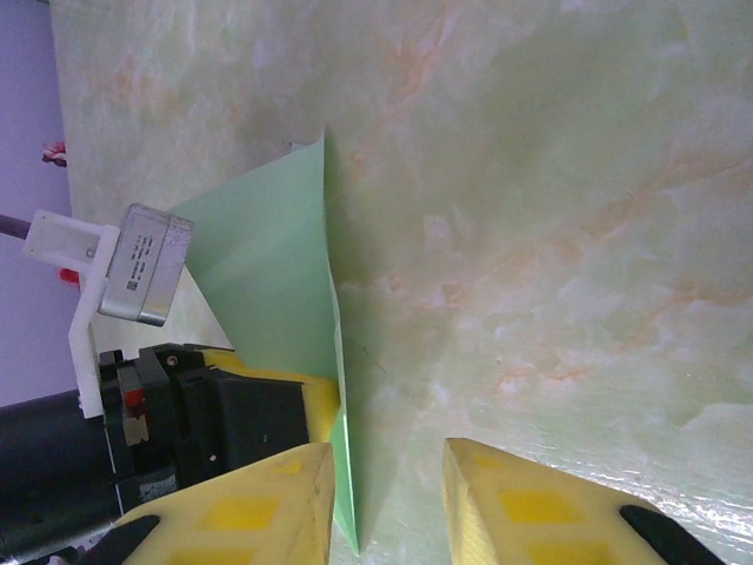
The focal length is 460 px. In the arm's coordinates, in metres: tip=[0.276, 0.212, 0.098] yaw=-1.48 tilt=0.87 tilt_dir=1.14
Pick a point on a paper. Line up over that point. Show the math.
Paper: pixel (257, 261)
Spot straight below the gripper: (570, 381)
Gap right in the image ≈ -0.155 m
Gap up in the image ≈ 0.043 m
Image right, in the arm's axes = (cos(yaw), sin(yaw)) = (cos(-1.48), sin(-1.48)) = (0.091, -0.996)
Image up, in the arm's axes = (-sin(yaw), cos(yaw)) = (0.996, 0.091)
Move = gap right × image right + gap up × image up = -0.155 × (0.091, -0.996) + 0.043 × (0.996, 0.091) = (0.029, 0.158) m
Goal = tip + move = (0.276, 0.212) + (0.029, 0.158) = (0.305, 0.370) m
Distance to move = √(0.029² + 0.158²) = 0.161 m
Lined up already (within 0.02 m)? 0.161 ≥ 0.02, so no
